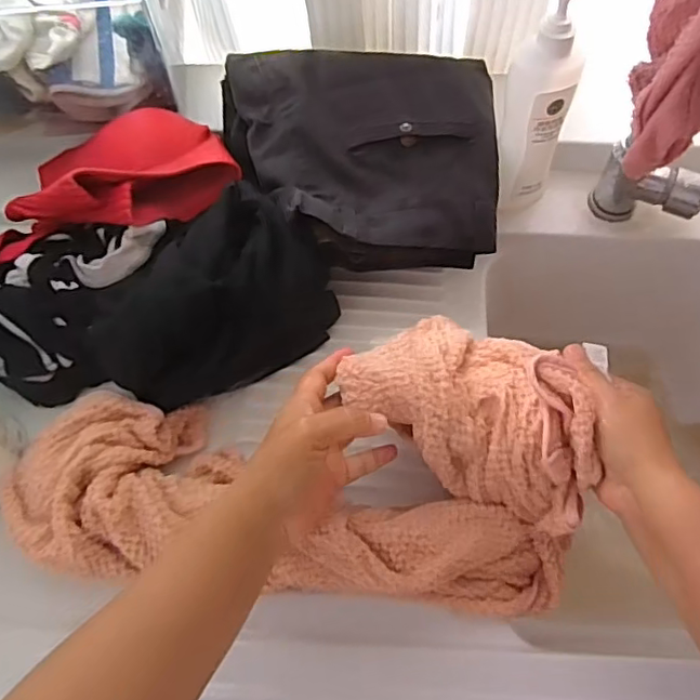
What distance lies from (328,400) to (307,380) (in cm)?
2.3

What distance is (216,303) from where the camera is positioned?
491 millimetres

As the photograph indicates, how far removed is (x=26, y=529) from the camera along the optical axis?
494 millimetres

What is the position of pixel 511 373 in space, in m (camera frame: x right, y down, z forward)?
(0.121, 0.017, 0.457)

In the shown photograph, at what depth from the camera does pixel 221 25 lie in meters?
0.678

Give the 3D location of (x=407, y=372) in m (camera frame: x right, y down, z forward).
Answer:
(0.043, 0.016, 0.449)

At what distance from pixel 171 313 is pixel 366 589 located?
0.793 feet

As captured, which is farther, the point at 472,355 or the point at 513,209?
the point at 513,209

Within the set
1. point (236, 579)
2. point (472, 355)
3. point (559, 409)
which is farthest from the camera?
point (472, 355)

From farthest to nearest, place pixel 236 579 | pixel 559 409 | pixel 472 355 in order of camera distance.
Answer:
pixel 472 355 → pixel 559 409 → pixel 236 579

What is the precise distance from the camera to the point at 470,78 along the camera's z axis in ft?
1.910

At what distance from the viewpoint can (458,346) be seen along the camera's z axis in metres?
0.480

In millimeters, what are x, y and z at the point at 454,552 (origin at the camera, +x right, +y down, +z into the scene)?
(78, 147, 457)

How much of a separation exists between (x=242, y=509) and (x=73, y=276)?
306 millimetres

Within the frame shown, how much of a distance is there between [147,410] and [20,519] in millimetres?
118

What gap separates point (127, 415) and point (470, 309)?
33.1 cm

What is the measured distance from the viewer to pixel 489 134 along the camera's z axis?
583mm

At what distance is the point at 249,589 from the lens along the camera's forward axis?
15.46 inches

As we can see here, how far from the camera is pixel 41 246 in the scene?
59.3 cm

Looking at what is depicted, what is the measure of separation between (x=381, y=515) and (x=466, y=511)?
0.065 meters

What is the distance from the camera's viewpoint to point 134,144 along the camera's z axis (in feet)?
1.967

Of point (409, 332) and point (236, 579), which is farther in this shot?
point (409, 332)
